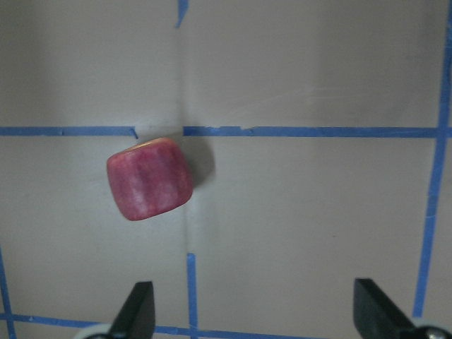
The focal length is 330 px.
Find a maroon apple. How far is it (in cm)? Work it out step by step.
Location: (150, 176)
Endpoints: (111, 191), (188, 166)
Size in pixels = sqrt((188 - 111)^2 + (191 - 166)^2) = 81 px
True size ≈ 7.1 cm
Distance = focal length * true size / size in pixels = 330 * 7.1 / 81 = 28.9 cm
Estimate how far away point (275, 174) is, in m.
0.335
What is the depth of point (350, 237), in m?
0.341
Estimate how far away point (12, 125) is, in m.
0.356
